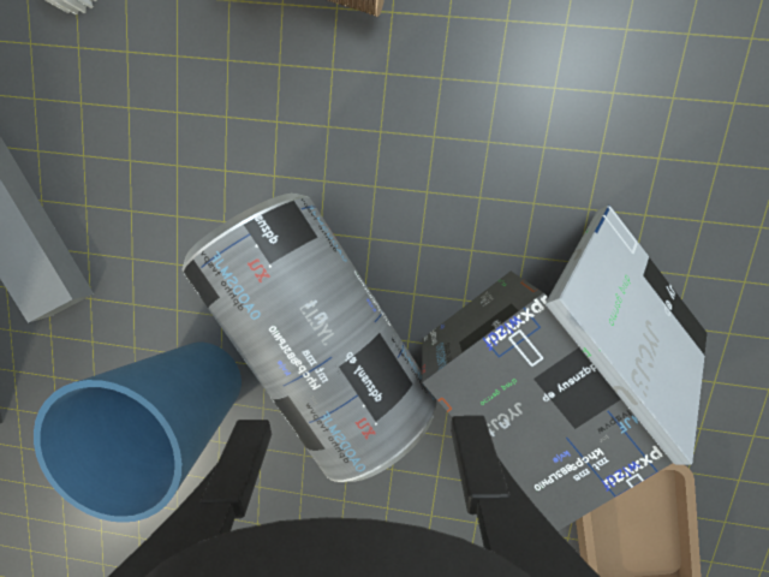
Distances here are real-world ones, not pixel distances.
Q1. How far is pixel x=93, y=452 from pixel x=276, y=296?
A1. 0.126 meters

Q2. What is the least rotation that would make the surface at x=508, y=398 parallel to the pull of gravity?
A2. 90 deg

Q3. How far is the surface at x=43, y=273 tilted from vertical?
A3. 90 deg

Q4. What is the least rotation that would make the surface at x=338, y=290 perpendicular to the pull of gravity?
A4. 55 deg

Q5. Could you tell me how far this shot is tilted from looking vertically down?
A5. 12 deg

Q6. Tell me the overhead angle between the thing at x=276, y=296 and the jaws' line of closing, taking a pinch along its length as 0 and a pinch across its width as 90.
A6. 59 deg

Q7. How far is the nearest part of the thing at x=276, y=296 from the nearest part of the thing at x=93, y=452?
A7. 0.028 meters

